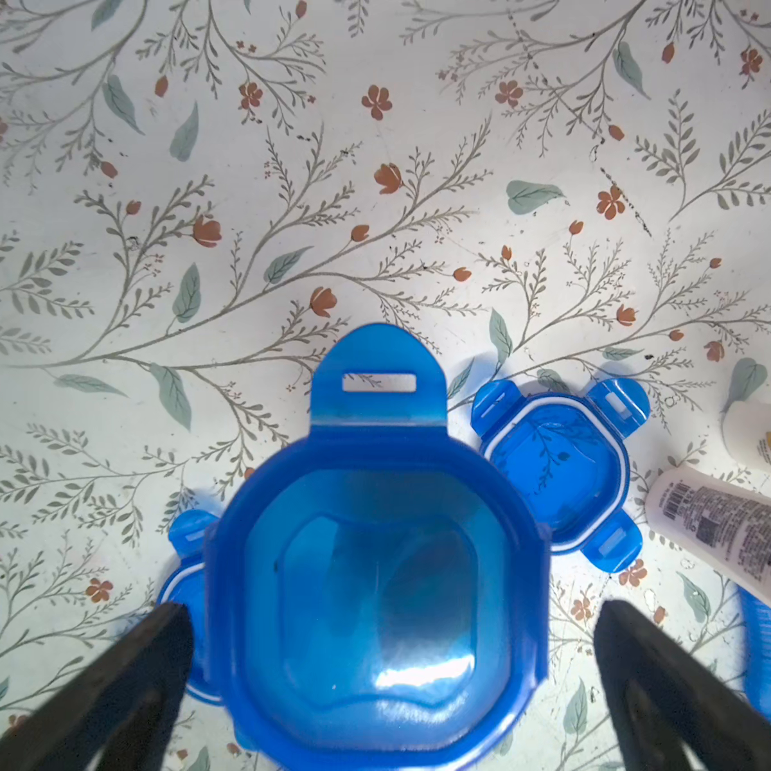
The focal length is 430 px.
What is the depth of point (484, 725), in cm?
10.5
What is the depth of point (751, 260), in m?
0.237
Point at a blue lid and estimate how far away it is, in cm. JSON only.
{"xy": [380, 532], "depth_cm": 10.6}
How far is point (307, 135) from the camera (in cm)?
23.4
